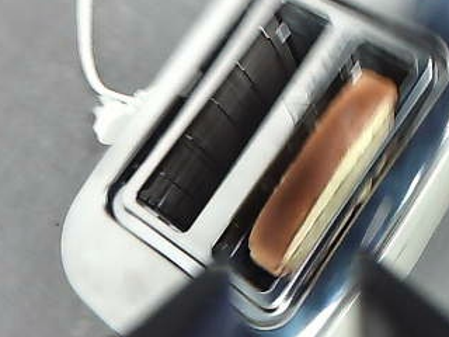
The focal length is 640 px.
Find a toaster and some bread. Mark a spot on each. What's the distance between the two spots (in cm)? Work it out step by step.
Toaster: at (326, 4), depth ≈ 35.5 cm
Bread: at (322, 176), depth ≈ 28.2 cm
Gap across the image ≈ 9.1 cm
Depth gap = 35.5 − 28.2 = 7.3 cm
Distance = √(gap across the image² + depth gap²) = √(9.1² + 7.3²) = 11.7 cm
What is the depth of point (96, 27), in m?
0.61
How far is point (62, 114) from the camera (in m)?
0.58
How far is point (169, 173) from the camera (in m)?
0.36
